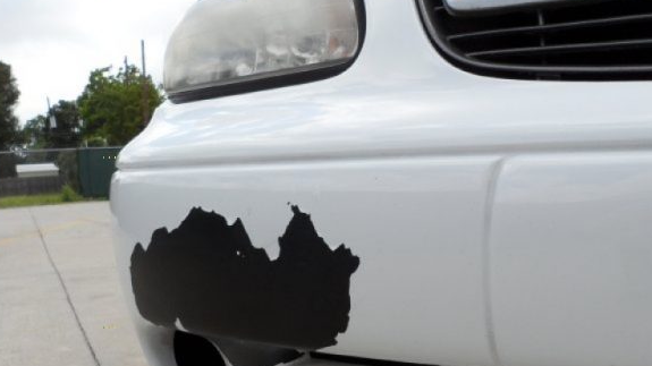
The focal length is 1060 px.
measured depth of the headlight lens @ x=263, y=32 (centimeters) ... 155
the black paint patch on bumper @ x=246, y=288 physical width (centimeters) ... 31
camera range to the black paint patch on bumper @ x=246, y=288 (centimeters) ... 145
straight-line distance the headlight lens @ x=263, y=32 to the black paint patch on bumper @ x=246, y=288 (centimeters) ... 38
